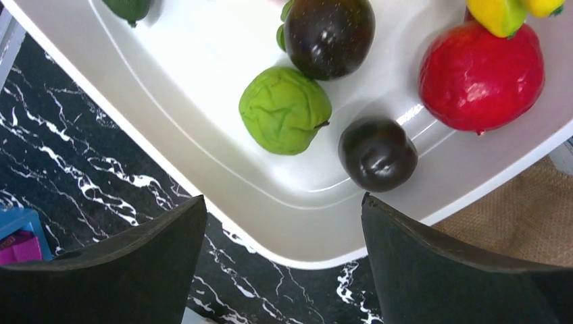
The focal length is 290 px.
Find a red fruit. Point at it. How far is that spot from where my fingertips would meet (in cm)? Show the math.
Where the fingertips would meet: pixel (283, 202), depth ~ 14.9 cm
Red fruit: pixel (482, 75), depth ~ 17.5 cm
Ahead = object depth - fingertip depth = 17.5 - 14.9 = 2.6 cm
Right of the fingertips ~ 11.9 cm
Down from the fingertips ~ -7.3 cm
Total distance = sqrt(ahead**2 + right**2 + down**2) = sqrt(2.6**2 + 11.9**2 + (-7.3)**2) = 14.2 cm
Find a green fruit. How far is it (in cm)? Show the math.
Pixel: (284, 110)
Opposite edges: (248, 84), (315, 134)
Size in the image = sqrt((315 - 248)**2 + (134 - 84)**2) = 84 px
Actual size ~ 6.4 cm
Depth = focal length * actual size / size in the image = 290 * 6.4 / 84 = 22.1 cm
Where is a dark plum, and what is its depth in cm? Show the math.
Pixel: (377, 154)
Opposite edges: (354, 121), (399, 185)
Size in the image = sqrt((399 - 354)**2 + (185 - 121)**2) = 78 px
Actual size ~ 6.3 cm
Depth = focal length * actual size / size in the image = 290 * 6.3 / 78 = 23.4 cm
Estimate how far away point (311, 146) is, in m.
0.281
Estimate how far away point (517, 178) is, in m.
0.254
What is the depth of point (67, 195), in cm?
36.0
